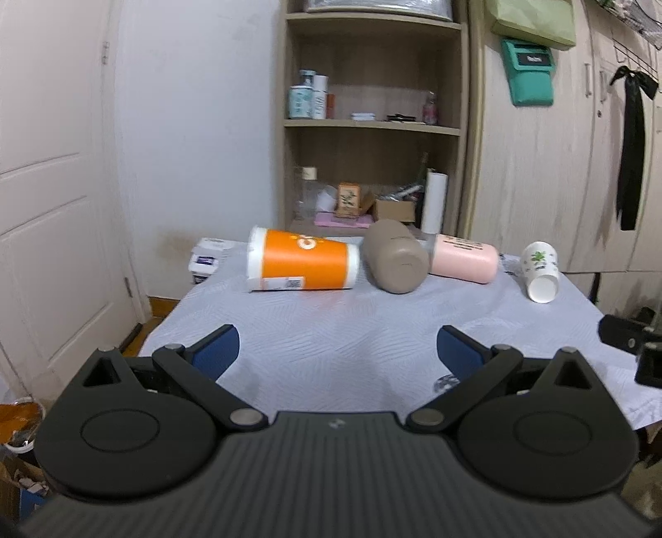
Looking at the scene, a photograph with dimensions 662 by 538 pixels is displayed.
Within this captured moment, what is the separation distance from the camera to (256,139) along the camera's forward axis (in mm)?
1122

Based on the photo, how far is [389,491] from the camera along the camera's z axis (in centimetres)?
4.0

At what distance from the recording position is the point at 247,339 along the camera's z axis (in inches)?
12.25

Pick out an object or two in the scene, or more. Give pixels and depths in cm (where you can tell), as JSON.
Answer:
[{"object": "taupe tumbler", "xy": [397, 263], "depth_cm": 38.9}, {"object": "white door", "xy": [54, 207]}, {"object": "orange paper cup", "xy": [302, 265], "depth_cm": 38.2}, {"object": "pink bottle", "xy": [461, 259], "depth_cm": 42.9}, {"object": "table", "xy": [331, 323], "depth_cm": 34.6}, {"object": "white box", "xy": [207, 259], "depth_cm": 99.6}]

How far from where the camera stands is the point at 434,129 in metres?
0.738

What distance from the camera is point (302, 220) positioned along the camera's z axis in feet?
3.200

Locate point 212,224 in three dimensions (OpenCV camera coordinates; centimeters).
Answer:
(-53.4, -13.4, 127.5)

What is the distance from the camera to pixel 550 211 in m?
0.718

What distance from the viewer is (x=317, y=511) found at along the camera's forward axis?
0.036m

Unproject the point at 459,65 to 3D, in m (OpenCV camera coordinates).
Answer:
(0.337, -0.511, 0.668)

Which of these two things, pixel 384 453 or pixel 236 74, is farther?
pixel 236 74

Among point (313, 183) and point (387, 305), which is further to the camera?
point (313, 183)

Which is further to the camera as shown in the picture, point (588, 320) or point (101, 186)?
point (101, 186)

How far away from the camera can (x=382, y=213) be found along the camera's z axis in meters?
0.940

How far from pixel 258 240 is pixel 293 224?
0.573 meters

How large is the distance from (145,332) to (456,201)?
155.2cm

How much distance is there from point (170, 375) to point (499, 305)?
410 millimetres

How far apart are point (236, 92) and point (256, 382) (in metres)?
1.140
